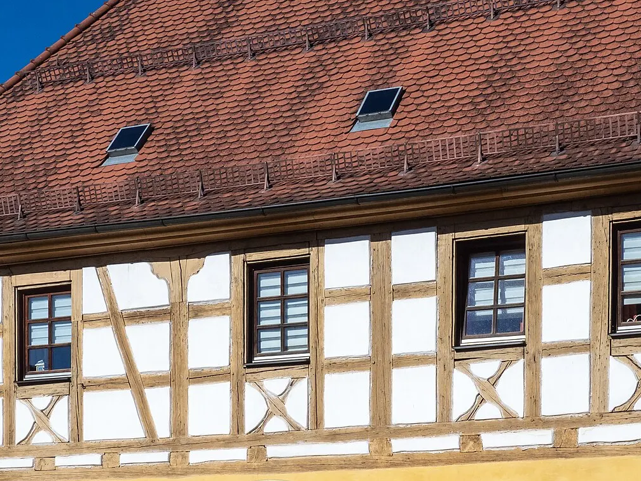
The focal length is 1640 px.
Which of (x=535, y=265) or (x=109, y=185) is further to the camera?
(x=109, y=185)

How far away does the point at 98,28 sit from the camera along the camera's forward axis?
25009mm

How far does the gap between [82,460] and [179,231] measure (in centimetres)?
313

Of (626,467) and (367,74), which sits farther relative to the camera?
(367,74)

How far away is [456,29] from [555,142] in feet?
11.4

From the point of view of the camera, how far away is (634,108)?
1814 centimetres

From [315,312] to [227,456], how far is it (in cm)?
204

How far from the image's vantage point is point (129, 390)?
2015cm

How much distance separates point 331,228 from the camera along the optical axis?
19.1 meters

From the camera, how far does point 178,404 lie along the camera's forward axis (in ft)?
65.0

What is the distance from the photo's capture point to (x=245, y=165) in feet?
66.3

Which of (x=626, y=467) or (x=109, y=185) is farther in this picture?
(x=109, y=185)

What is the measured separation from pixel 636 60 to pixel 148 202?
619 cm

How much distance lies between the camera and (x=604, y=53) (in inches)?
756

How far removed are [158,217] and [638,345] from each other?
6.01 meters

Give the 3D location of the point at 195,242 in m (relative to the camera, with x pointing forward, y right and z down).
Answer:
(19.96, -1.52, 0.03)

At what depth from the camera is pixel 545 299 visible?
58.2ft

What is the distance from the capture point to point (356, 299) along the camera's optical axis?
18.9m

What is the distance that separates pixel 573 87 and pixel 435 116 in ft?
5.58

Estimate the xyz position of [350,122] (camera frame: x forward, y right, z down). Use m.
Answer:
(20.24, 0.37, -1.45)

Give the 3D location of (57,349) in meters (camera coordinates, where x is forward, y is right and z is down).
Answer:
(20.84, -3.34, 1.39)
